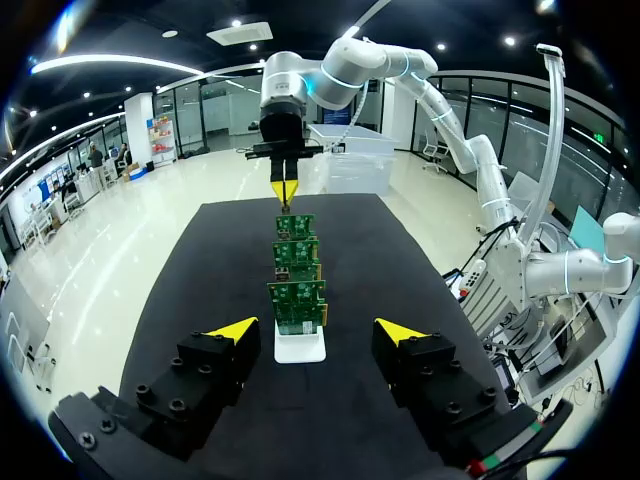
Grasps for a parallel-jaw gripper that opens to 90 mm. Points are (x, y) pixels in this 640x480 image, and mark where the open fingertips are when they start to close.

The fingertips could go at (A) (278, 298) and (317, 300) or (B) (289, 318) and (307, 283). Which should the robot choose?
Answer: B

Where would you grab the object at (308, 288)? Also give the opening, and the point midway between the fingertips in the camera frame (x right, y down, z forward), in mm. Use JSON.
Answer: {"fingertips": [[267, 297], [328, 300]], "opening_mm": 76, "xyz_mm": [-30, 67, 247]}

